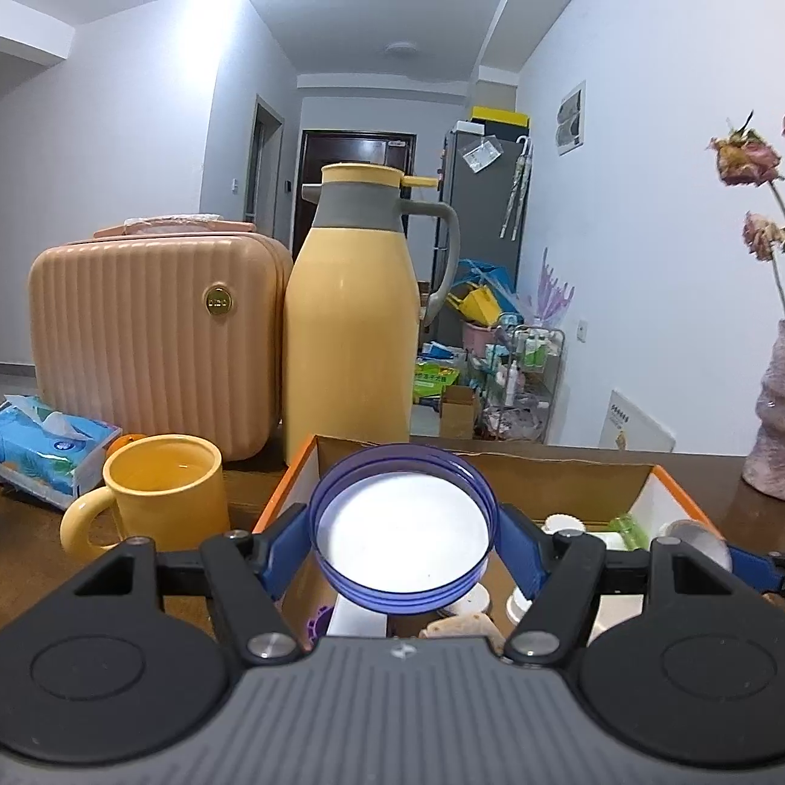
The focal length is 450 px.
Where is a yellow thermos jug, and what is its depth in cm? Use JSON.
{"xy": [348, 326], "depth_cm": 40.4}
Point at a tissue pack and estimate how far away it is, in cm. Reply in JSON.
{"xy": [44, 448], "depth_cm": 31.0}
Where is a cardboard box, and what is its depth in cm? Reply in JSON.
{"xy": [528, 468], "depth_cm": 39.2}
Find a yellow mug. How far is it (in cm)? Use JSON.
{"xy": [166, 496], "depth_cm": 26.7}
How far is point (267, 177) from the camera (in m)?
3.572
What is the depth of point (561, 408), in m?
1.974
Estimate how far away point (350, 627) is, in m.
0.177
